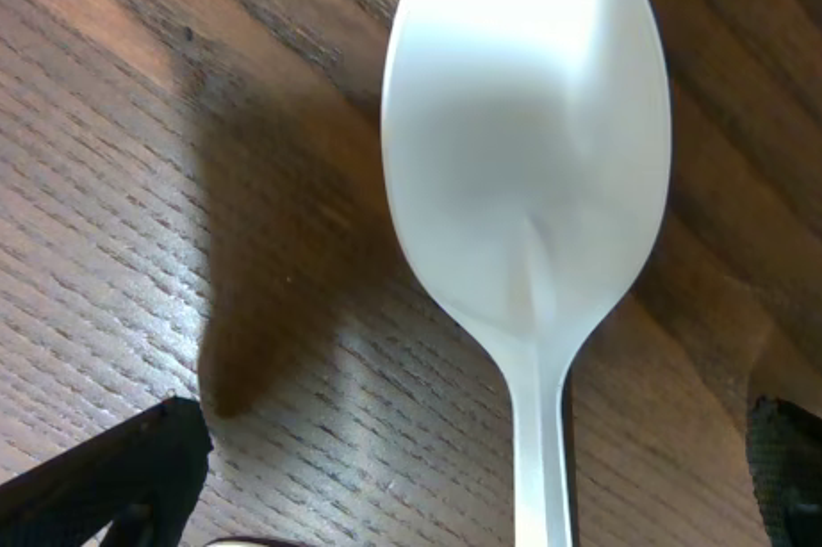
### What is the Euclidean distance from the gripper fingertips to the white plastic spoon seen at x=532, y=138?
It's 2.0in.

